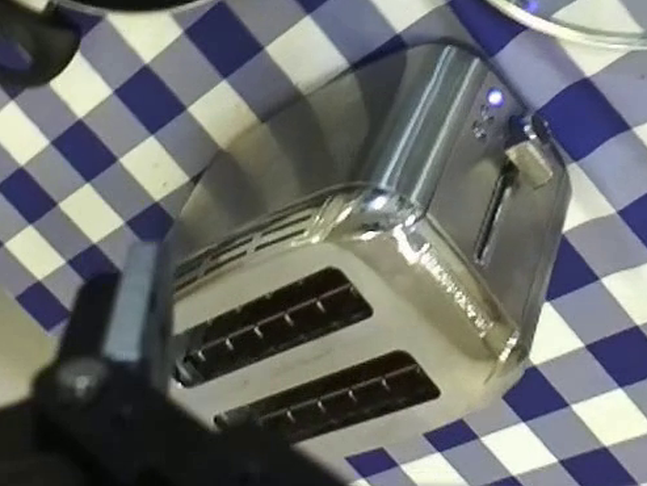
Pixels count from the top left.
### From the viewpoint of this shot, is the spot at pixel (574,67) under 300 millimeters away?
nope

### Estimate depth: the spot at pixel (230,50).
650 millimeters

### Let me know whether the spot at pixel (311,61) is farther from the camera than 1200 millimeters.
nope

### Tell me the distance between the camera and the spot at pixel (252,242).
509 millimeters

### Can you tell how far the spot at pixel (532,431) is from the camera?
775 millimeters

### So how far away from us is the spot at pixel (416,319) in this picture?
489 millimeters

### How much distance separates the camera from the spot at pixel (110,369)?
117 millimeters

